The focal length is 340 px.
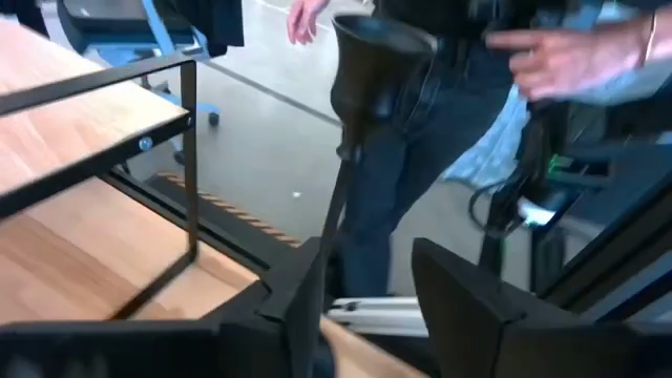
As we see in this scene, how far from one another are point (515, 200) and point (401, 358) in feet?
0.74

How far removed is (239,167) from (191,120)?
1412mm

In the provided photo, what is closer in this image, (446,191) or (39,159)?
(39,159)

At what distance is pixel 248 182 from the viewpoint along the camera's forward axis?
1511 mm

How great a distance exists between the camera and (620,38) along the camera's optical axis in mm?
327

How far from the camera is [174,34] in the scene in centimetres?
130.1

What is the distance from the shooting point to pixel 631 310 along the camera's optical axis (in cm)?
14.1

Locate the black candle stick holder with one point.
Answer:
(366, 63)

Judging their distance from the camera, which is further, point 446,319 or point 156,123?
point 156,123

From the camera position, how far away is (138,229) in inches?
12.05

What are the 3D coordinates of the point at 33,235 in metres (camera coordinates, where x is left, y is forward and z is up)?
(0.262, 0.288, -0.037)

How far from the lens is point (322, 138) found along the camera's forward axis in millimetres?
1893

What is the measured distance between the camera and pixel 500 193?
0.41 m

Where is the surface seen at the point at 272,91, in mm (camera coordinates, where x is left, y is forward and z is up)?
(427, 2176, 646)

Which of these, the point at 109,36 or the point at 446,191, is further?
the point at 446,191

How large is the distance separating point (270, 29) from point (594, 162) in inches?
117.78

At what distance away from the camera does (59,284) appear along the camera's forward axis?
0.26 m

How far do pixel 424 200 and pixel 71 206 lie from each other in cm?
163.9
